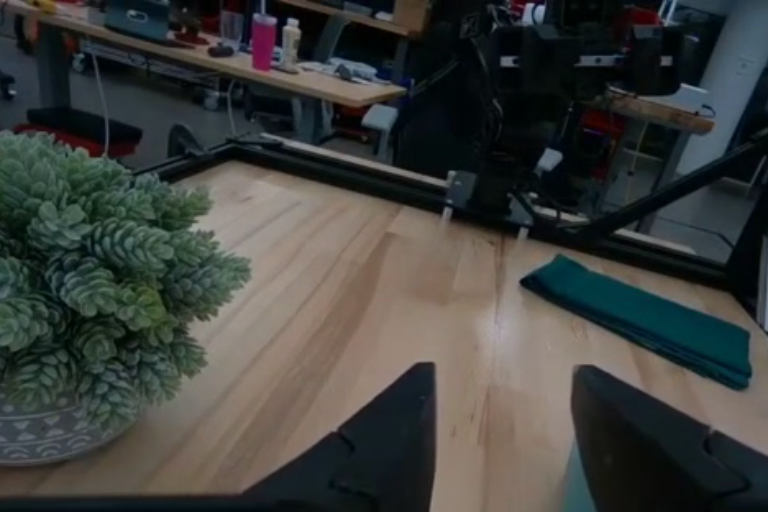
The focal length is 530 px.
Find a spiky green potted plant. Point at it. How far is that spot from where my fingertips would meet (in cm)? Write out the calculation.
Where the fingertips would meet: pixel (506, 394), depth: about 11.0 cm
Spiky green potted plant: pixel (76, 269), depth: about 20.2 cm
Forward = object depth - fingertip depth = 20.2 - 11.0 = 9.2 cm
Right of the fingertips: about -15.6 cm
Down from the fingertips: about -3.1 cm
Distance = sqrt(forward^2 + right^2 + down^2) = sqrt(9.2^2 + (-15.6)^2 + (-3.1)^2) = 18.4 cm
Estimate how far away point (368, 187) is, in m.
0.749
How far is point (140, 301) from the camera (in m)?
0.211
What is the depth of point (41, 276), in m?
0.201
